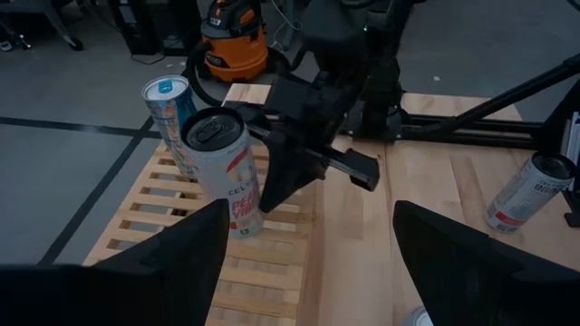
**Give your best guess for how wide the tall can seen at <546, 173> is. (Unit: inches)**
My estimate is 2.3 in.

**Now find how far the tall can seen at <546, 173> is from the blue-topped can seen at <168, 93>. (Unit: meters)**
It comes to 0.515 m.

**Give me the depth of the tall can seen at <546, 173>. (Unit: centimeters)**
It's 41.2 cm away.

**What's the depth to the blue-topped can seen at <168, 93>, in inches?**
Roughly 12.7 in.

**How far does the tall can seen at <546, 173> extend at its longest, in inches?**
That's around 6.2 in.

